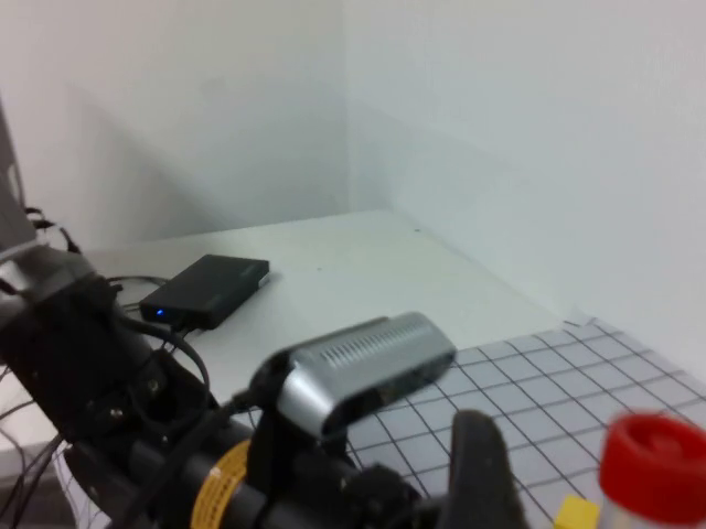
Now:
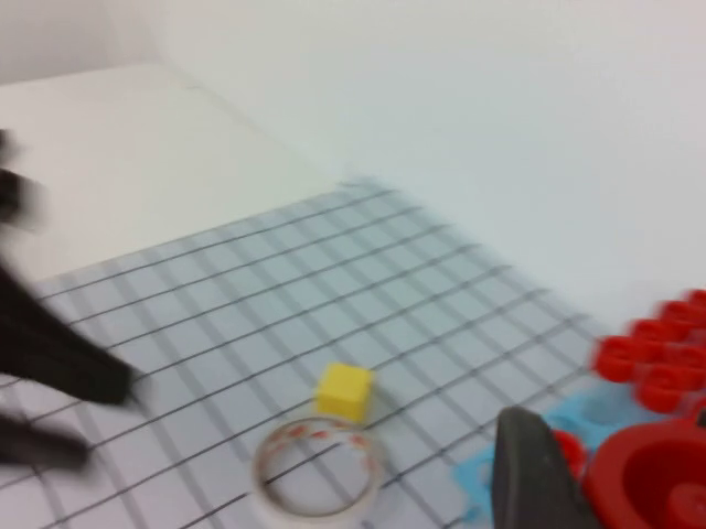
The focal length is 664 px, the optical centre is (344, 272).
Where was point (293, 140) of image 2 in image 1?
[520, 279]
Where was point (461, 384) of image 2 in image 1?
out of view
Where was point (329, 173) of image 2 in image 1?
[555, 311]
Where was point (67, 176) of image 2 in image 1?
[320, 302]
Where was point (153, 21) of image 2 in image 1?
[395, 175]
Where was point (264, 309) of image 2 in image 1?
hidden
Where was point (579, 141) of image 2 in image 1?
out of view
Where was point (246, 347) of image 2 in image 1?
hidden
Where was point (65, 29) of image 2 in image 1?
[320, 182]
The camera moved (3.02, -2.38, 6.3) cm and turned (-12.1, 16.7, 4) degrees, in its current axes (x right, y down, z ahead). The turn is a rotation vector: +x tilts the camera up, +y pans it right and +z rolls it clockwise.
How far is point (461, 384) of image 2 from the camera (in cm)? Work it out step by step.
In image 1: out of view, so can't triangulate
Depth ≈ 54.6 cm
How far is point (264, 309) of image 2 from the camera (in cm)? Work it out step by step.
In image 1: hidden, so can't triangulate
Depth ≈ 61.2 cm
